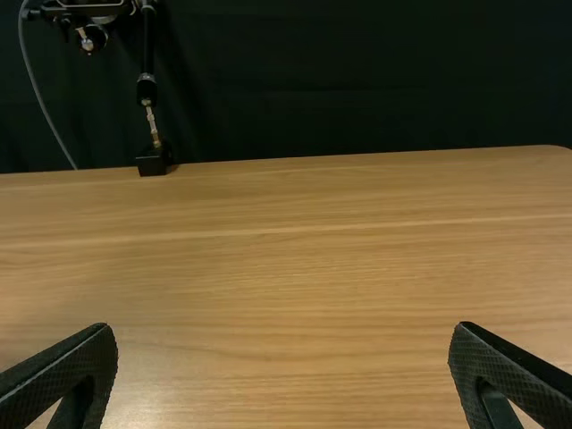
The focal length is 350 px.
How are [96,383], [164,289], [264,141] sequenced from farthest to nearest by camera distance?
[264,141], [164,289], [96,383]

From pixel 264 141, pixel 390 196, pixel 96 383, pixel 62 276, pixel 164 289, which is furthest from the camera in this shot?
pixel 264 141

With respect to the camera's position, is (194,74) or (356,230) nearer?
(356,230)

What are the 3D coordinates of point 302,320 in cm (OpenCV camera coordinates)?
(1.9, 9.0, 29.8)

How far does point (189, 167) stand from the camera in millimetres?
603

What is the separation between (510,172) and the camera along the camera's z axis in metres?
0.52

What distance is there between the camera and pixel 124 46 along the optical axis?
61.3 centimetres

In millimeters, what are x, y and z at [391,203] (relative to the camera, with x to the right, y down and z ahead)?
(148, -17, 459)

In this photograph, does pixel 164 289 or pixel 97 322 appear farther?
pixel 164 289

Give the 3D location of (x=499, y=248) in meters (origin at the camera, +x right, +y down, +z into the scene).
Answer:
(0.232, 0.035, 0.364)

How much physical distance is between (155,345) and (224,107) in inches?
19.84

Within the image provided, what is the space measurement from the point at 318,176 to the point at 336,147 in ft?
0.63

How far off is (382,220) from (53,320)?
1.189ft

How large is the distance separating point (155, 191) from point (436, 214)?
400 millimetres

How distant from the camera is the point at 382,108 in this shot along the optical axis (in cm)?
66.2

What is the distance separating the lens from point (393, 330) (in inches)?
11.13

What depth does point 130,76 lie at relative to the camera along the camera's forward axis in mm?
641

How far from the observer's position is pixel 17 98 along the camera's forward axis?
2.198ft

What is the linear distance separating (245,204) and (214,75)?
0.30 m

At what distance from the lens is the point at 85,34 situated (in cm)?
47.3

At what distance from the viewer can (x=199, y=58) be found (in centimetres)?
63.1

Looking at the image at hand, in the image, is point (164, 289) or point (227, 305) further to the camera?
point (164, 289)

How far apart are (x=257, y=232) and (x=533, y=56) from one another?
0.59 meters
